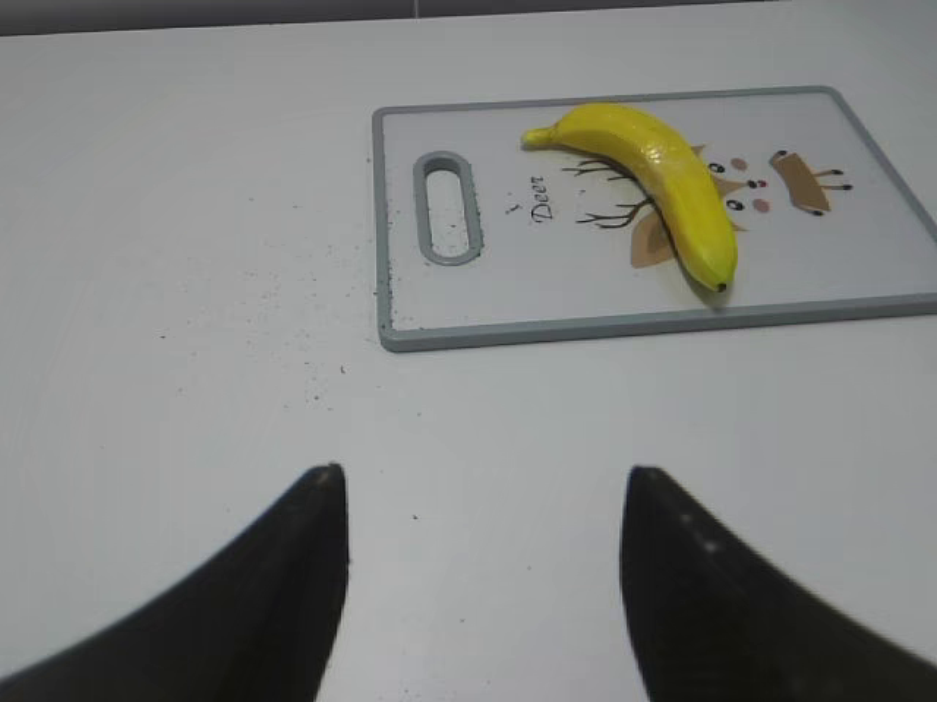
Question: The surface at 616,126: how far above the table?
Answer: It's 0.032 m up.

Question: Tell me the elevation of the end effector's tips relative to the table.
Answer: The drop is 0.214 m.

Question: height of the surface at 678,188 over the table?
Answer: It's 0.033 m up.

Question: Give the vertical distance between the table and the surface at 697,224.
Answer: It's 0.033 m up.

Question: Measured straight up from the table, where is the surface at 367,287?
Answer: It's 0.000 m up.

